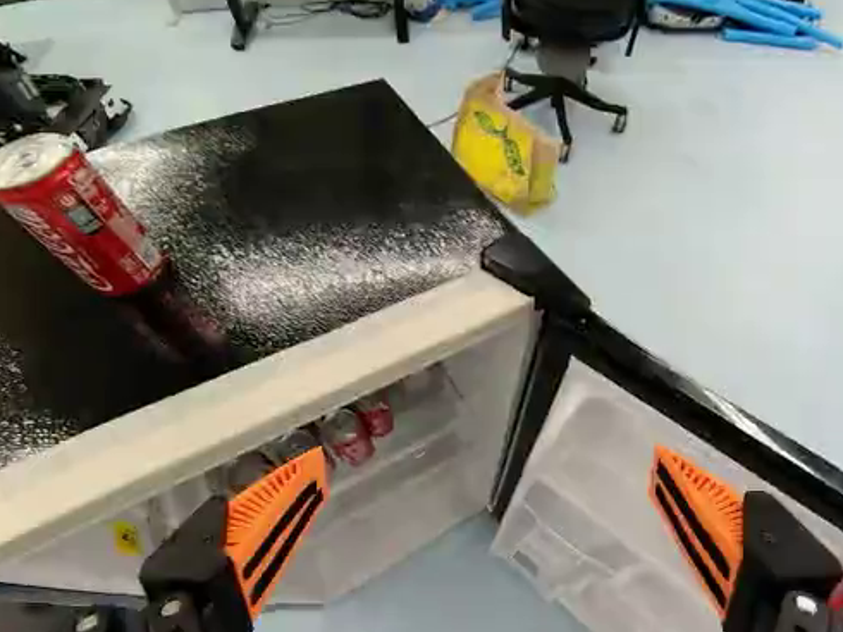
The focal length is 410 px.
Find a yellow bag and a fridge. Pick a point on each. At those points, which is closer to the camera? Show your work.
Yellow bag: at (508, 155), depth ≈ 151.3 cm
Fridge: at (530, 414), depth ≈ 48.1 cm
Depths: 48.1 < 151.3
Answer: fridge
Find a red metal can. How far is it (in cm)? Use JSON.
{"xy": [343, 431], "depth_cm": 57.8}
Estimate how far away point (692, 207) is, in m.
1.67
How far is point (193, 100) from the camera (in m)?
1.89
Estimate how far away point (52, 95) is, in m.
1.60
